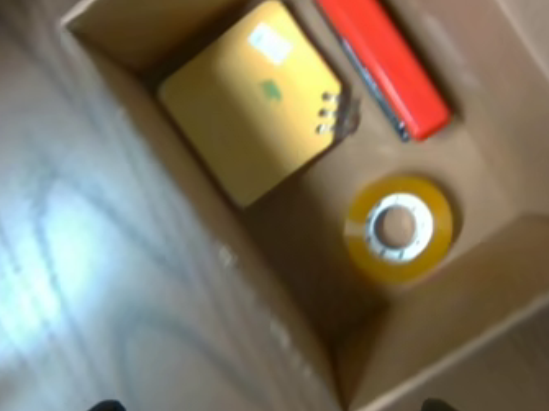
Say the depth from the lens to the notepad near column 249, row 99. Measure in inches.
About 11.0in
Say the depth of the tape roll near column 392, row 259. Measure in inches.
About 11.0in
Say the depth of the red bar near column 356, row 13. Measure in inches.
About 9.9in
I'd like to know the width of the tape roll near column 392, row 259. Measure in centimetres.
About 5.6cm
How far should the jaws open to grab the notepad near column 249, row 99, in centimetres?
About 8.1cm
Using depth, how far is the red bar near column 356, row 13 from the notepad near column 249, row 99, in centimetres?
About 6.7cm
